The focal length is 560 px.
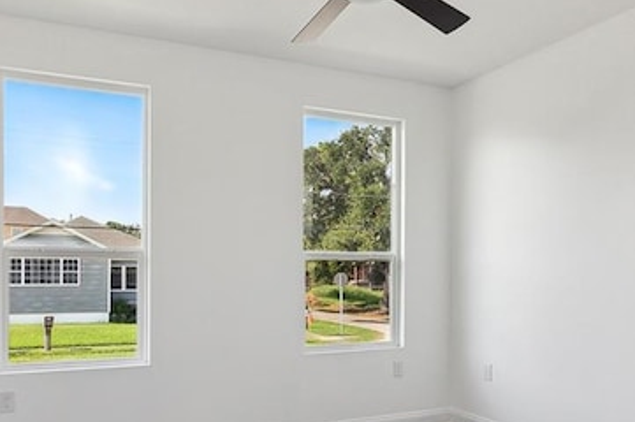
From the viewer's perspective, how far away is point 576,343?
143 inches

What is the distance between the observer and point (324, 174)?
4384 millimetres

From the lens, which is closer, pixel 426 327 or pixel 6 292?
pixel 6 292

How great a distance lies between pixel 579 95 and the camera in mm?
3796

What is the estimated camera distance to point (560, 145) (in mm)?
3903

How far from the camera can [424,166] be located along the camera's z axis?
4.73 metres

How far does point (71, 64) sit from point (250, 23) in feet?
3.73

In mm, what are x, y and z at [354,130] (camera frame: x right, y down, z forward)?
(281, -619, 4553)

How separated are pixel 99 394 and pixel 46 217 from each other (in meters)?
1.16

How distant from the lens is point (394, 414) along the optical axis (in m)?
4.35

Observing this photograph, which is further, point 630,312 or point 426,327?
point 426,327

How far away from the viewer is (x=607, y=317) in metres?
3.48

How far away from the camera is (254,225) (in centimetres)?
394

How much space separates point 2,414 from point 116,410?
0.65 m

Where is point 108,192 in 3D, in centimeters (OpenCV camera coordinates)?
(-138, -12, 360)

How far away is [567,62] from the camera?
12.8 ft

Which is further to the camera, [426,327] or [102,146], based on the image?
[426,327]

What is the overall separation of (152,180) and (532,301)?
2.75 metres

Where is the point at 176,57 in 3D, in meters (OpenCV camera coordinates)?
(-0.94, -1.01, 3.79)

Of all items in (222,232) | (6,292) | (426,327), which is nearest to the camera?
(6,292)

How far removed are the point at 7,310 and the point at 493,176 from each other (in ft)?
11.6

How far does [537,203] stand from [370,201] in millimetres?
1231

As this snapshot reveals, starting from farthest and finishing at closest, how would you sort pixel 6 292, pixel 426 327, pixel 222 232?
pixel 426 327 > pixel 222 232 > pixel 6 292
